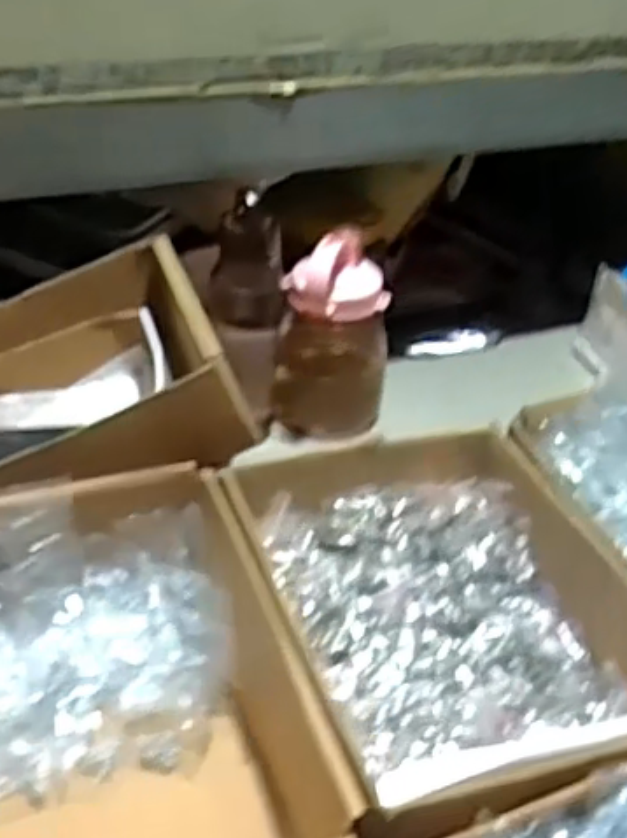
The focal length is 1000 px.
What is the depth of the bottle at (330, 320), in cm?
96.5
